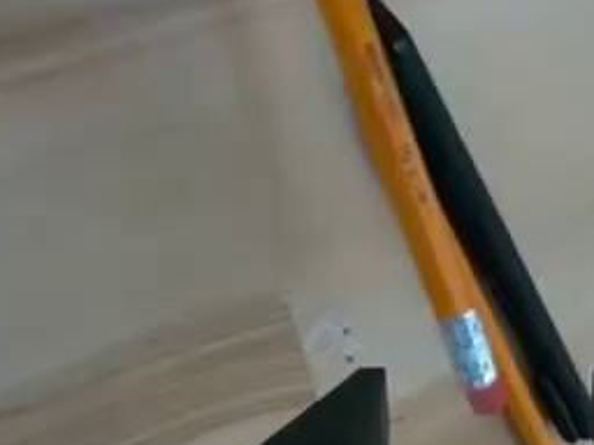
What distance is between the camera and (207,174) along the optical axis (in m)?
0.147

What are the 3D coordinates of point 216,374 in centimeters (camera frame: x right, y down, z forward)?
(-1.6, 3.1, 15.8)

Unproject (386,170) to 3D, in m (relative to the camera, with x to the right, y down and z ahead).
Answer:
(0.019, -0.011, 0.158)

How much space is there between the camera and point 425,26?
0.515ft

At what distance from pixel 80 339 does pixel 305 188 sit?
0.051 meters

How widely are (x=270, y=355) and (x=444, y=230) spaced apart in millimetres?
47

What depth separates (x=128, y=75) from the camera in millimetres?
137

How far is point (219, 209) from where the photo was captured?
0.149 meters

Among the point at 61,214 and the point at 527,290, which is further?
the point at 527,290

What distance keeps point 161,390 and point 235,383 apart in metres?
0.015

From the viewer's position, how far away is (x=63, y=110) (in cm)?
13.4

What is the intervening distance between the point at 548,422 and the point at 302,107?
0.385 feet

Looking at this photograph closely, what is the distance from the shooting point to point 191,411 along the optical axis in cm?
15.7

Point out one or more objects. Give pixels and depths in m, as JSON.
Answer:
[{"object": "orange pencil", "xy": [372, 100], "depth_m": 0.151}, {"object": "dark pen", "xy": [465, 214], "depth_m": 0.168}]

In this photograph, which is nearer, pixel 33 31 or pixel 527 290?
pixel 33 31

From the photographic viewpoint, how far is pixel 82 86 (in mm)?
135

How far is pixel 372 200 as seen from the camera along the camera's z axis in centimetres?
16.2

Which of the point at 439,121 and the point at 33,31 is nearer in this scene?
the point at 33,31
